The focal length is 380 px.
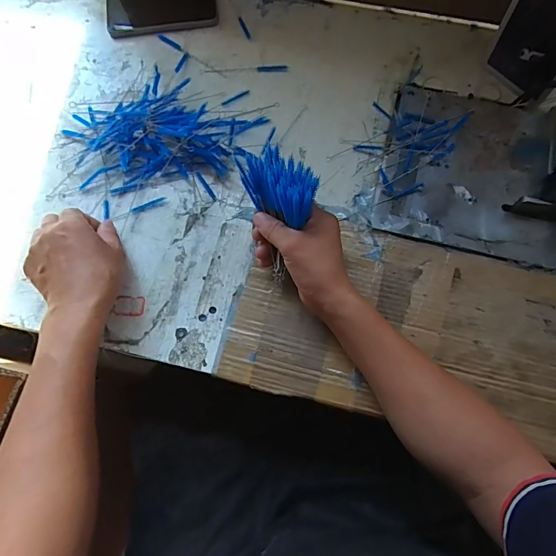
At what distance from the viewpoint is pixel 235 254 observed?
1.559 ft

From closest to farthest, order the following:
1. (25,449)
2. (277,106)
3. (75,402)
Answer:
(25,449) → (75,402) → (277,106)

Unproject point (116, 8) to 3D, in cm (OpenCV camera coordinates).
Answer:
(-24.1, -41.1, 60.5)

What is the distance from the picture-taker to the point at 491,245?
1.405ft

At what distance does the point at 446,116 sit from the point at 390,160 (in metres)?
0.108

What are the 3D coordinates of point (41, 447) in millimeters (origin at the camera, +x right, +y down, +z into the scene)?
(-182, 133, 322)

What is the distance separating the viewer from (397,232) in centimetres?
45.0

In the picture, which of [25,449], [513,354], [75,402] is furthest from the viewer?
[513,354]

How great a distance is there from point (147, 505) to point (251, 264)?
1.152 ft

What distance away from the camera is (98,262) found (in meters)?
0.414

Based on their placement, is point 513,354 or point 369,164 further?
point 369,164

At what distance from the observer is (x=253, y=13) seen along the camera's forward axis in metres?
0.590

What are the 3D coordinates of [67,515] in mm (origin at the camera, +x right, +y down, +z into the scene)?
(-157, 181, 309)

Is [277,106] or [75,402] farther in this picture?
[277,106]

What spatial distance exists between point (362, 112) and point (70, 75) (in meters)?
0.424

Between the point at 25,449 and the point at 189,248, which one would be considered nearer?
the point at 25,449

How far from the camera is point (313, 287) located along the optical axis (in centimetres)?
37.4

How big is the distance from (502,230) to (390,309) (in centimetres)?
17.2

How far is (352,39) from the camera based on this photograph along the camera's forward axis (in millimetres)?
555

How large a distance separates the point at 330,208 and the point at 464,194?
0.565 feet

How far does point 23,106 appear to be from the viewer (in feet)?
1.869

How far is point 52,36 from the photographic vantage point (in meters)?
0.607

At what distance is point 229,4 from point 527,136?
491 mm
